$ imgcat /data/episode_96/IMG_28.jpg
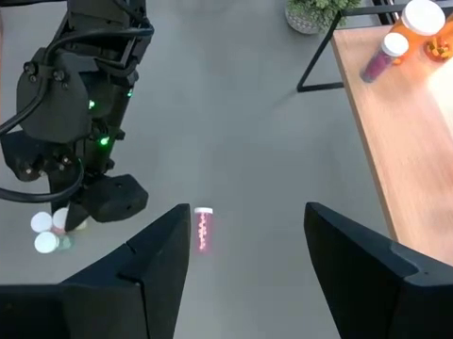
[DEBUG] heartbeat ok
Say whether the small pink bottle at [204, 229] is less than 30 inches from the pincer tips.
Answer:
Yes.
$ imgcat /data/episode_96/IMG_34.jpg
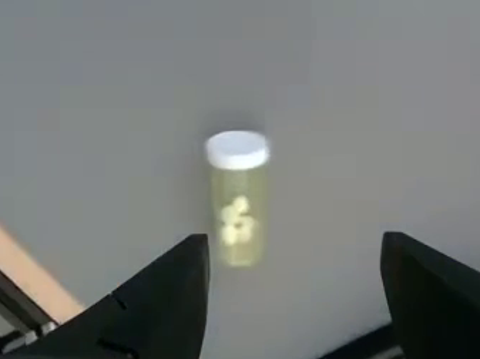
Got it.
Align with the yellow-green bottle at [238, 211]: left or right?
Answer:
Left.
